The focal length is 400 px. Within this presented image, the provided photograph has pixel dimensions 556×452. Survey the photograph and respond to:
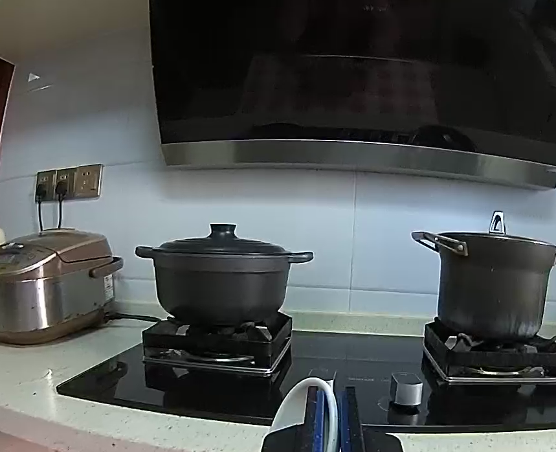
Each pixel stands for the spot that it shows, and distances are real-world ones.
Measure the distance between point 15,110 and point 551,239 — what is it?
167.3 centimetres

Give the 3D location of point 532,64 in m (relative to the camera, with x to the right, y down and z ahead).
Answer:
(0.495, -0.360, 0.652)

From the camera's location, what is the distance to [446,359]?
51.8 cm

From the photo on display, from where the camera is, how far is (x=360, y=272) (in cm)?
90.9

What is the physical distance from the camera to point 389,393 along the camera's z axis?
18.75 inches

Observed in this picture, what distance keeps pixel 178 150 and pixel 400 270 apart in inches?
22.83

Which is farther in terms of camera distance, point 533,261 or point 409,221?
point 409,221

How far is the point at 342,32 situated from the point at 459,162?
36.5 centimetres

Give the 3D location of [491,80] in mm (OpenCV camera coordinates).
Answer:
(414, -316, 693)

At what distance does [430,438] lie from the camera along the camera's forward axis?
0.35 m

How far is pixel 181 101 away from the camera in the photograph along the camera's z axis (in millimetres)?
828

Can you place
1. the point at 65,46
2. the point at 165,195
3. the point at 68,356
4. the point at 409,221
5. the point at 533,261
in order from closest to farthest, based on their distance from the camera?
the point at 533,261, the point at 68,356, the point at 409,221, the point at 165,195, the point at 65,46

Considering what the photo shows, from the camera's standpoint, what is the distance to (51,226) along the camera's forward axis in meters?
1.06

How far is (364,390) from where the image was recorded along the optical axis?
0.49 meters

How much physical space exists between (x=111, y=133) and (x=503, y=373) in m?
1.08

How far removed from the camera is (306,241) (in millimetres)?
934

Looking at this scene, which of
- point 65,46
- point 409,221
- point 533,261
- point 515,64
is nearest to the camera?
point 533,261

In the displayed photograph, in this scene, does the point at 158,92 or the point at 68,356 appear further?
the point at 158,92

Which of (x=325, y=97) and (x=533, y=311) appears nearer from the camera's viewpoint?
(x=533, y=311)

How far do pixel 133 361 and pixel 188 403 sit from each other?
0.19 meters

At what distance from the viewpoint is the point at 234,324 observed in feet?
1.96

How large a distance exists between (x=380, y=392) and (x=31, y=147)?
1223mm

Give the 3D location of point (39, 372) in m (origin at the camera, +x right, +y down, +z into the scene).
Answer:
(-0.381, 0.204, 0.515)
